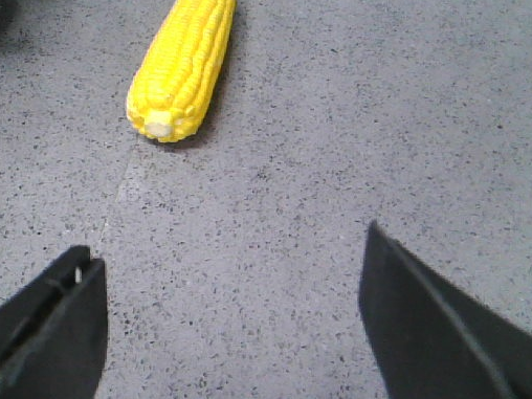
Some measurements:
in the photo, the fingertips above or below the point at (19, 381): above
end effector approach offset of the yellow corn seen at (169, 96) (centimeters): 19.5
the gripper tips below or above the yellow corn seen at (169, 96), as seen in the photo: below
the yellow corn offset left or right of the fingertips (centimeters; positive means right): -3.5
